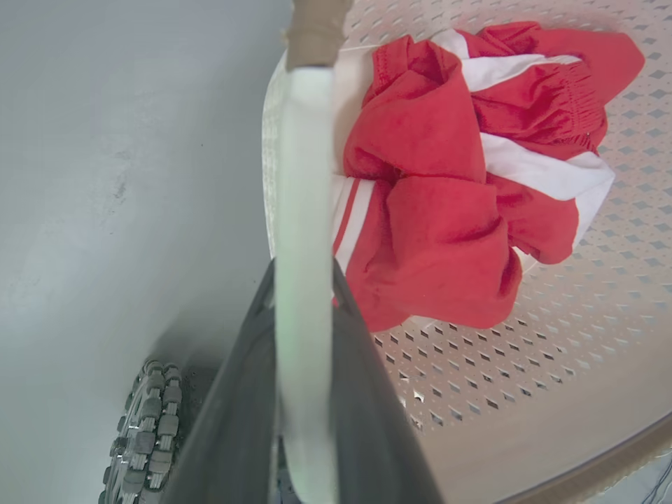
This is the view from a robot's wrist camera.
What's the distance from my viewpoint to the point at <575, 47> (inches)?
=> Estimated at 8.3 inches.
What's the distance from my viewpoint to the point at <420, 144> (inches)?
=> Estimated at 7.3 inches.
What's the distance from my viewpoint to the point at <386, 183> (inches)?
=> Estimated at 8.1 inches.
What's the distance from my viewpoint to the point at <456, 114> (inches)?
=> Estimated at 7.4 inches.
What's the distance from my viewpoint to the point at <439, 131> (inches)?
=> Estimated at 7.3 inches.
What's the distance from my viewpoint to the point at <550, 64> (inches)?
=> Estimated at 8.1 inches.
